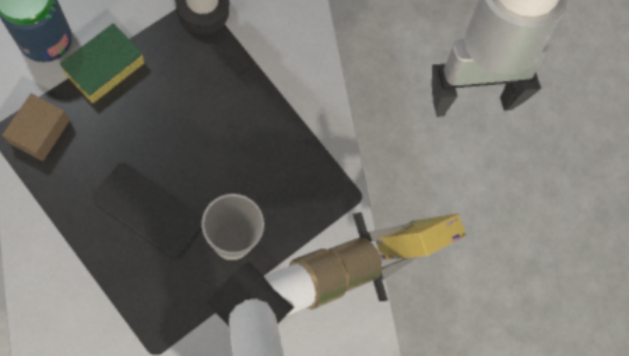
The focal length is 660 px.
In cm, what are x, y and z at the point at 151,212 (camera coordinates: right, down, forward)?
(-23.9, 5.1, 96.4)

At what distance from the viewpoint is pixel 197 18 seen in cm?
103.3

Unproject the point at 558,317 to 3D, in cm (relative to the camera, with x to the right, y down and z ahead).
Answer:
(65.5, 37.8, 180.1)

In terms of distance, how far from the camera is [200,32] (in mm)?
1057

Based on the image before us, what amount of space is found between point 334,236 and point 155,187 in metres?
0.28

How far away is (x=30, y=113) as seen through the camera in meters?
0.95

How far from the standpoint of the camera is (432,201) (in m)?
1.85

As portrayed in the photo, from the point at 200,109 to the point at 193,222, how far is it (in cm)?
18.1

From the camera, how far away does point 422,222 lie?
87.9cm

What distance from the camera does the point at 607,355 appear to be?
1.79 m

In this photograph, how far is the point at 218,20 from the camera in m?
1.04

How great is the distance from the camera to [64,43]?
1.00 m

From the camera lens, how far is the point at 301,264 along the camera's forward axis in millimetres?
755

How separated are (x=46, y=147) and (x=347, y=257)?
48.9 centimetres

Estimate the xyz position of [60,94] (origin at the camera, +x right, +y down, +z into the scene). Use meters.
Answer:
(-0.386, -0.127, 1.006)
